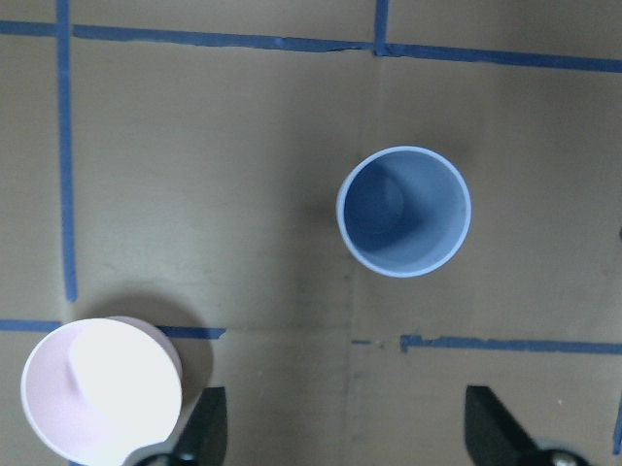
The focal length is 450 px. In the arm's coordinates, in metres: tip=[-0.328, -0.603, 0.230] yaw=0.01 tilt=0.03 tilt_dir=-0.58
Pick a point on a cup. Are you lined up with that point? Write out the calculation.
Cup: at (102, 378)
Where the gripper would land: (322, 270)
Gap right in the picture ≈ -0.189 m
Gap up in the picture ≈ -0.090 m
Picture right, in the arm's axes = (cos(yaw), sin(yaw)) = (cos(0.01), sin(0.01)) = (1.000, 0.010)
Picture up, in the arm's axes = (-sin(yaw), cos(yaw)) = (-0.010, 1.000)
Move = gap right × picture right + gap up × picture up = -0.189 × (1.000, 0.010) + (-0.090) × (-0.010, 1.000) = (-0.188, -0.092) m
Goal = tip + move = (-0.328, -0.603) + (-0.188, -0.092) = (-0.516, -0.695) m
Distance to move = √((-0.188)² + (-0.092)²) = 0.209 m
Lined up (within 0.02 m)? 0.209 ≥ 0.02, so no
